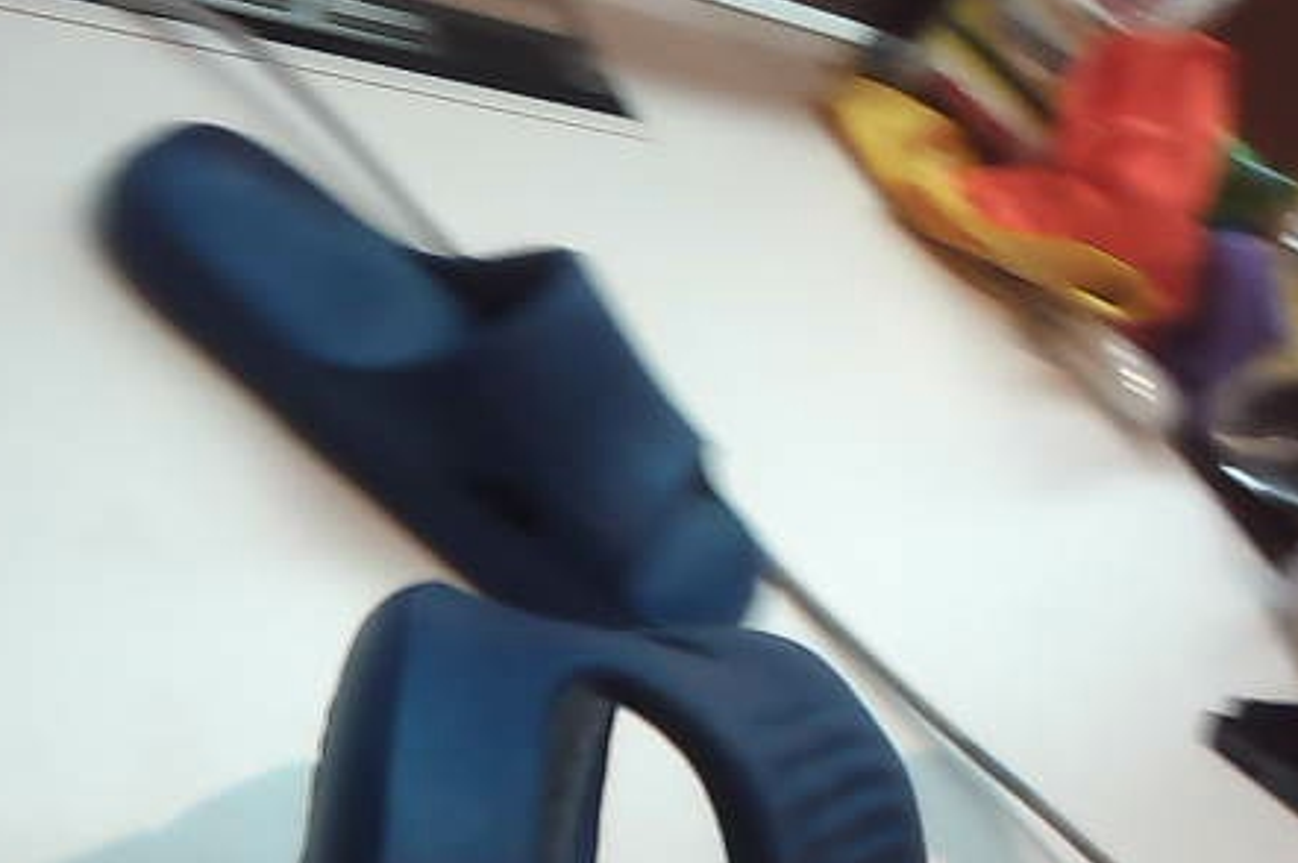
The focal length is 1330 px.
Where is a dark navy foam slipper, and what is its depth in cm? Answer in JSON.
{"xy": [474, 388], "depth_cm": 44.2}
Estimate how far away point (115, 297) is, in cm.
48.0
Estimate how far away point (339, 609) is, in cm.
44.6
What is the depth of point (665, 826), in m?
0.465
